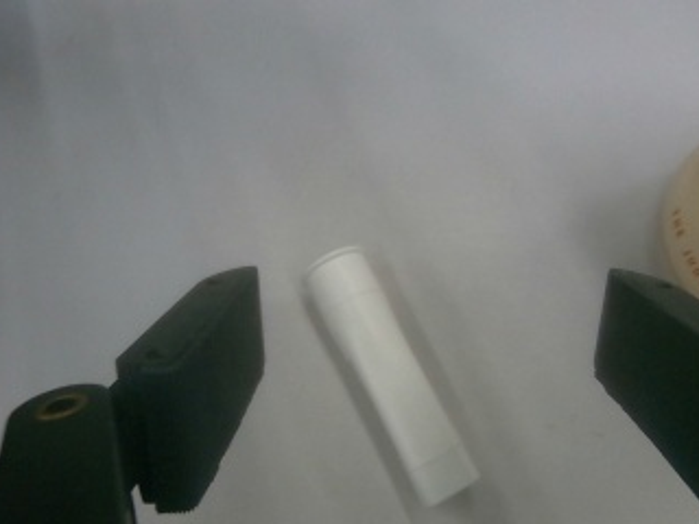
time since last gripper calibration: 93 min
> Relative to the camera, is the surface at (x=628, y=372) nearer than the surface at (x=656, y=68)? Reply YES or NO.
YES
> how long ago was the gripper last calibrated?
It was last calibrated 93 minutes ago.
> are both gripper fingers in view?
Yes, both are visible.
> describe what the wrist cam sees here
A white cylindrical tube lies on a pale surface between two dark gripper fingers, with part of a round cream object with lettering at the right edge.
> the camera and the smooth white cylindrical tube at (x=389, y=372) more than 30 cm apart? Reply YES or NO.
NO
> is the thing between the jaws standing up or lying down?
It's lying on its side.
